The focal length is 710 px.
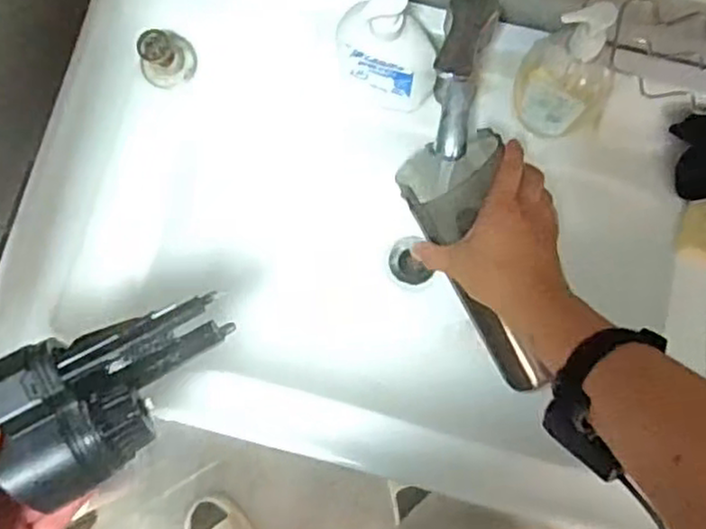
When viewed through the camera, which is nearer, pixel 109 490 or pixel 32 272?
pixel 32 272

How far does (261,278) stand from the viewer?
852 mm

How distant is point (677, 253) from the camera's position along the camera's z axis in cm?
74.0

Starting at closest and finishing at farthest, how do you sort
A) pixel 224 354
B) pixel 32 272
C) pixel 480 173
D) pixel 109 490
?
pixel 480 173 → pixel 32 272 → pixel 224 354 → pixel 109 490

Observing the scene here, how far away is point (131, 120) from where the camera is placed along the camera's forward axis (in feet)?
2.58

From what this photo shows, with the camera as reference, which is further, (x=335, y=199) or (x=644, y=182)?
(x=335, y=199)

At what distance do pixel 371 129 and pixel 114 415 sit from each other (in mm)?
480

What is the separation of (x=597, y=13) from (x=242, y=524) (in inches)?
48.29

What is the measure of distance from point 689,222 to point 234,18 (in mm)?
549

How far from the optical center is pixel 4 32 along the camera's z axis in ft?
2.64

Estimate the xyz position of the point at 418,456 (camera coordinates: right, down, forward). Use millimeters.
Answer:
(69, 199, 746)

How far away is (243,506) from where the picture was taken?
146.7cm

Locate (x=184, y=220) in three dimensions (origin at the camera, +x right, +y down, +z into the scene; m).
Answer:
(-0.190, -0.051, 0.810)

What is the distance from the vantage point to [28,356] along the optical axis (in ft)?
1.57

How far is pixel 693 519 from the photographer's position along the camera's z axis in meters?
0.39

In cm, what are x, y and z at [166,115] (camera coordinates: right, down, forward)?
(-20.8, -16.7, 79.9)

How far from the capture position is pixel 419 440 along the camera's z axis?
752 millimetres

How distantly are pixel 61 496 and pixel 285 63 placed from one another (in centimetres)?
52.6

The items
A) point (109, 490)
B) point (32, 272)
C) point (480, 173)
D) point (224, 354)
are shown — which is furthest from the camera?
point (109, 490)

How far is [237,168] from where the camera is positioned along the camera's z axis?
32.77 inches

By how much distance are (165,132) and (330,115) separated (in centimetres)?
19.1

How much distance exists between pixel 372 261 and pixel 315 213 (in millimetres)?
93
